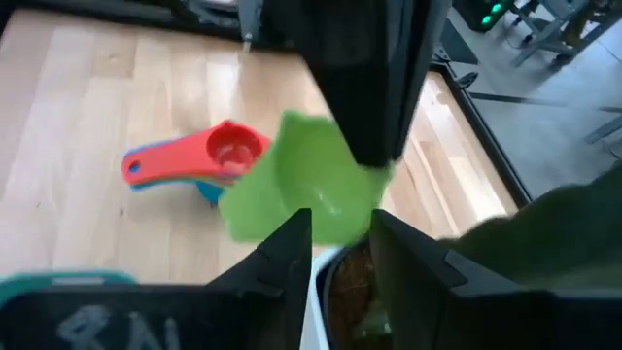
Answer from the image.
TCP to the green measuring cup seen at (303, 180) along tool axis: 0.7 inches
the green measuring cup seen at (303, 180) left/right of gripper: left
